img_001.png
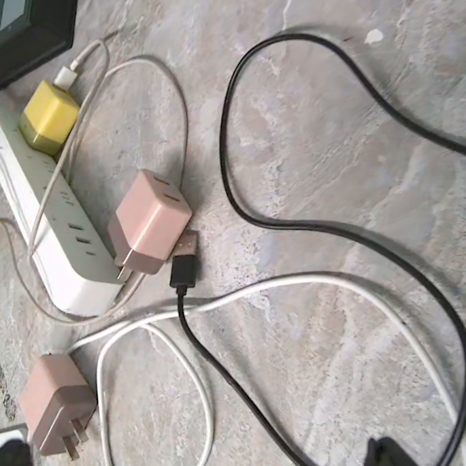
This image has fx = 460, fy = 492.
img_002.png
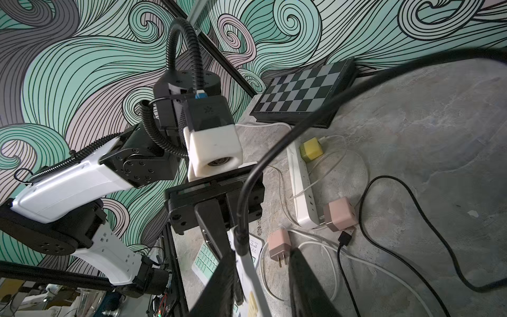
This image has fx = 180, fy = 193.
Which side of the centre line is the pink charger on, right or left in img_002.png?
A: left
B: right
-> B
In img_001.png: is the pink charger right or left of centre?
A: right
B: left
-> B
